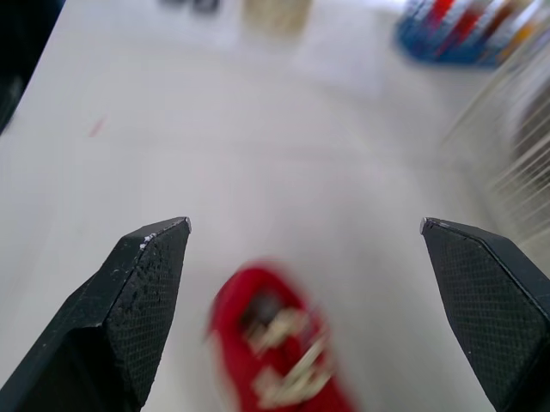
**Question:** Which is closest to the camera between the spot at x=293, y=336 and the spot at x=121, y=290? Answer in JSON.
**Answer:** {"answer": "spot at x=121, y=290"}

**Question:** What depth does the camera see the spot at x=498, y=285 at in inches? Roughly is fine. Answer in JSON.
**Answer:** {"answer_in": 3}

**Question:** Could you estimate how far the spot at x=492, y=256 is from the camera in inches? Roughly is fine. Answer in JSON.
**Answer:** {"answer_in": 3}

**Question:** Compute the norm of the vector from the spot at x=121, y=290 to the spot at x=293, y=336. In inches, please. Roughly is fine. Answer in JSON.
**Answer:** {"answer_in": 5}

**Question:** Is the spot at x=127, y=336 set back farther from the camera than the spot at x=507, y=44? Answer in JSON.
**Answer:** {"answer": false}

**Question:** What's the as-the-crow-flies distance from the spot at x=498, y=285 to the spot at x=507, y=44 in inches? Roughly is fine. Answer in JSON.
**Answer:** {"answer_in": 25}

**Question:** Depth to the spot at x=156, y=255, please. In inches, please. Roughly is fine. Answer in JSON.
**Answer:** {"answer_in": 3}

